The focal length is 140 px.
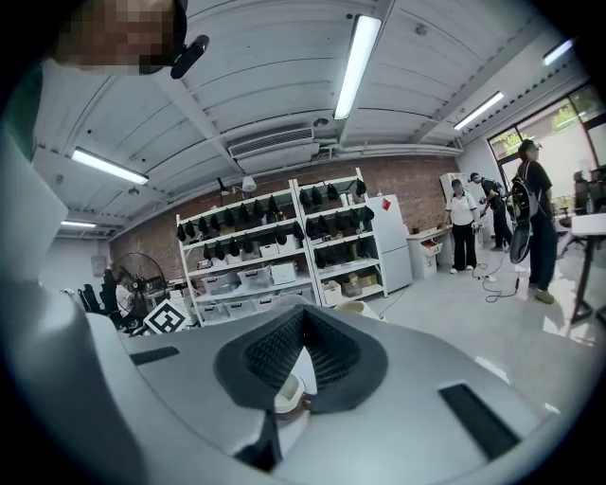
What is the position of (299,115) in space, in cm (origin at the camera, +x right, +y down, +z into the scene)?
(-3.8, -189.8, 181.7)

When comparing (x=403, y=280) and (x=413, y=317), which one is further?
(x=403, y=280)

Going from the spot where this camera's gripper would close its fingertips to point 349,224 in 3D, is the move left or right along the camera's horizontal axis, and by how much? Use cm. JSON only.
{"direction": "right", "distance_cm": 74.4}

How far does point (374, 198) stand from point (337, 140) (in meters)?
1.41

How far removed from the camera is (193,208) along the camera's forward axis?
292.3cm

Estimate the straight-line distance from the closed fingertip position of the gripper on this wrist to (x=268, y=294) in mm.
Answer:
2333

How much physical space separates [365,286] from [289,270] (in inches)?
54.99

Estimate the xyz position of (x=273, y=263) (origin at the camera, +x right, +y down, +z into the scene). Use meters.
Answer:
(-0.518, 0.477, 2.492)

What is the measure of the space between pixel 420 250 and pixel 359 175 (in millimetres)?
1844

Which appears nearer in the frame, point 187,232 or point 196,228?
point 187,232

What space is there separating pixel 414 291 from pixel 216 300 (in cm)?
345.5

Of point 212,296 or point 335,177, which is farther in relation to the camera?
point 335,177

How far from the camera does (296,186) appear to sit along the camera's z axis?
213.9cm

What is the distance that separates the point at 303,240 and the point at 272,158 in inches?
65.53

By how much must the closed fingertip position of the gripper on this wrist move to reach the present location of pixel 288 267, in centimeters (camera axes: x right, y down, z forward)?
(-20.1, 40.4, 199.7)

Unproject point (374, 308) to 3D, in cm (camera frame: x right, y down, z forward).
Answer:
(112.4, 110.7, 194.2)

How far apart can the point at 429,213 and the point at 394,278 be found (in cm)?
220.7

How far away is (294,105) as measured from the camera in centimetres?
169.3

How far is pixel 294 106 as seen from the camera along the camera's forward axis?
67.72 inches

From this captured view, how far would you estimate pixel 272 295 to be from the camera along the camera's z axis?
216.9cm

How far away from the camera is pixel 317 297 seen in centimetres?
209.4

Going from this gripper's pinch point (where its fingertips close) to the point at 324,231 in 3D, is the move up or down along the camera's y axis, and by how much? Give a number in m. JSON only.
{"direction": "up", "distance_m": 0.136}

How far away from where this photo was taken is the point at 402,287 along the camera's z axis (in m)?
2.22

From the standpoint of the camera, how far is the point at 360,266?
212.2 centimetres

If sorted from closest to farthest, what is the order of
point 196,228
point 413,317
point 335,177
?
point 413,317 → point 196,228 → point 335,177

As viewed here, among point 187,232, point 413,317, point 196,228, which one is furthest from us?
point 196,228

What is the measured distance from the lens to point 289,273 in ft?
6.90
